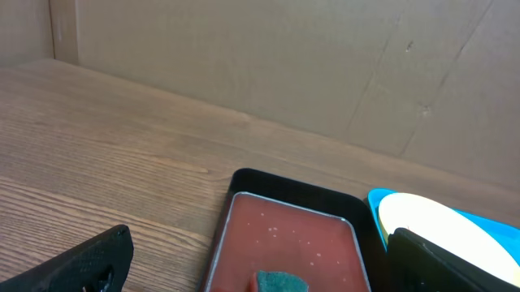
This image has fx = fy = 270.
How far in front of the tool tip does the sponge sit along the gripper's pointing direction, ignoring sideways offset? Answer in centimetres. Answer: 9.6
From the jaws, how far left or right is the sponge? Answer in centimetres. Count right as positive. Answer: +2.1
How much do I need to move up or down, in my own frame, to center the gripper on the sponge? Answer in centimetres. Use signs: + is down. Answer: +14.7
